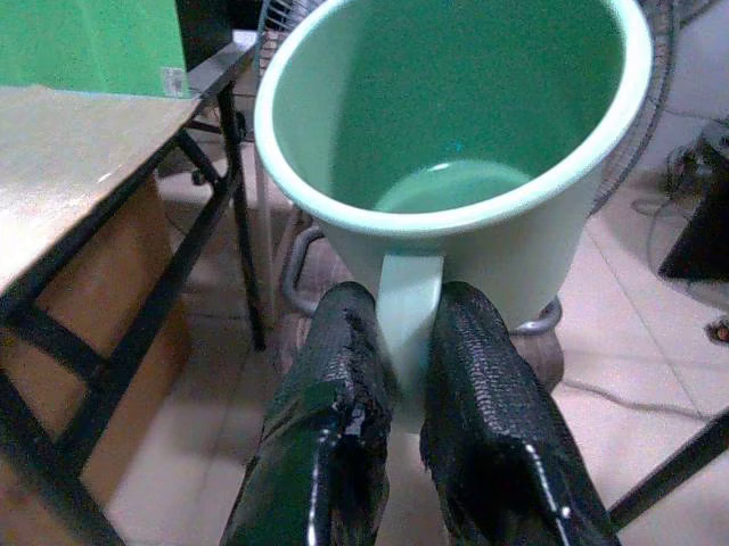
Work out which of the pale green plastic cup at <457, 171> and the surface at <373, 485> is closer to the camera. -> The surface at <373, 485>.
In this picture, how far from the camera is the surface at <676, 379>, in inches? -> Roughly 43.1in.
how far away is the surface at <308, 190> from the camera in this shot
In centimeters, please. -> Roughly 8.8cm.
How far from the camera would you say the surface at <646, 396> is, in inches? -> Roughly 40.8in.
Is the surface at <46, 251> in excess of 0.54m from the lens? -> No.
